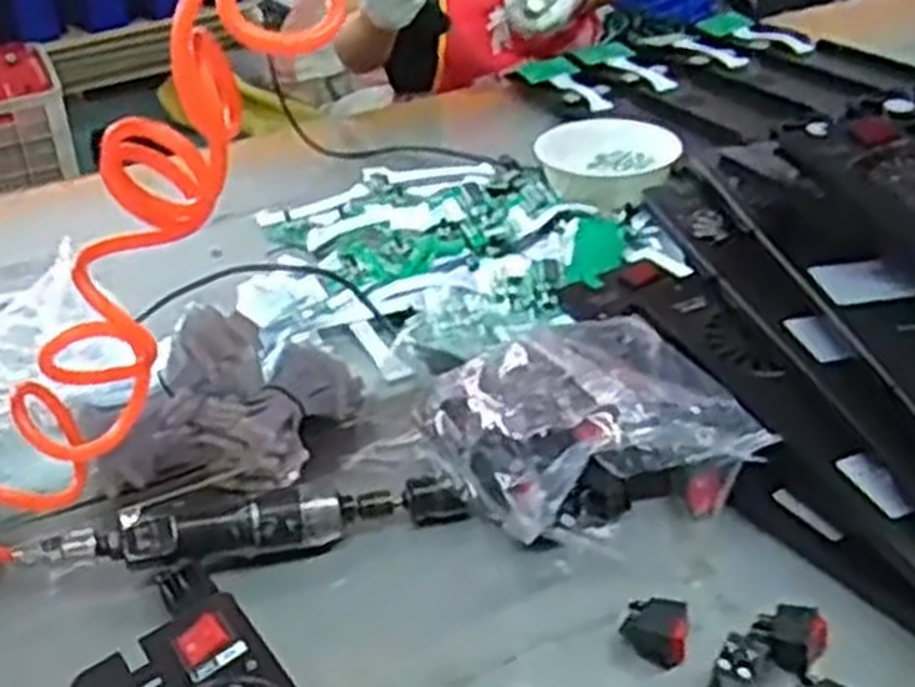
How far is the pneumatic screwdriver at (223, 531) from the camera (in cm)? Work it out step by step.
Edge pixels: (20, 556), (462, 496)
True size across the line of sight ≈ 28.8 cm
Size in pixels = √((462 − 20)² + (556 − 496)²) = 446 px
Focal length ≈ 1060 px
Distance from the camera = focal length × true size / size in pixels = 1060 × 28.8 / 446 = 68.4 cm
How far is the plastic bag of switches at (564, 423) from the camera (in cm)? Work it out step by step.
Edge pixels: (419, 411), (778, 439)
True size across the line of sight ≈ 23.7 cm
Size in pixels = √((778 − 419)² + (439 − 411)²) = 360 px
Distance from the camera = focal length × true size / size in pixels = 1060 × 23.7 / 360 = 69.8 cm
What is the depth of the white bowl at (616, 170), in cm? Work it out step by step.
Edge pixels: (532, 148), (684, 148)
True size across the line of sight ≈ 15.8 cm
Size in pixels = 684 − 532 = 152 px
Distance from the camera = focal length × true size / size in pixels = 1060 × 15.8 / 152 = 110.2 cm
